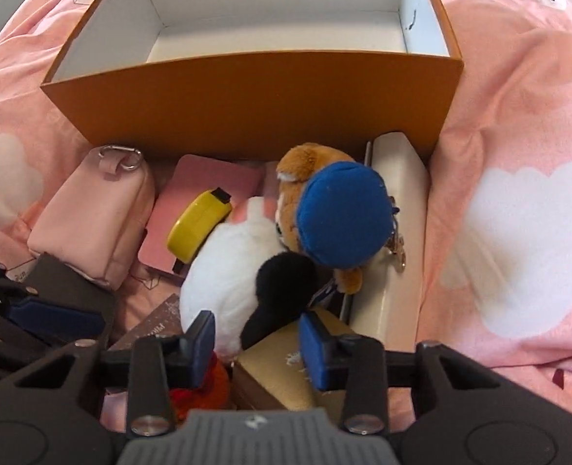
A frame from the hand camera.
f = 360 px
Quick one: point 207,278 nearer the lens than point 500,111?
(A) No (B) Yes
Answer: B
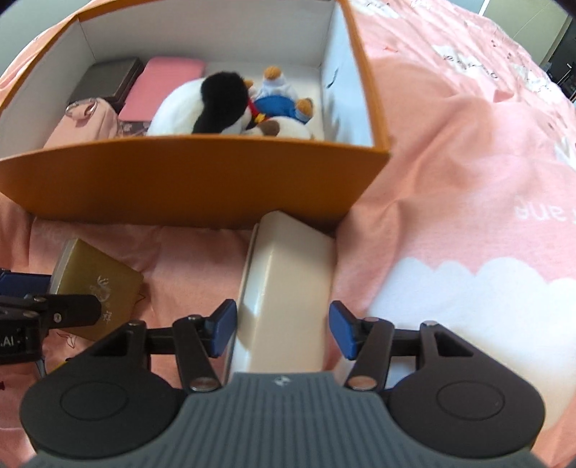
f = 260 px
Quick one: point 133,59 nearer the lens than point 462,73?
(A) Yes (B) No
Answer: A
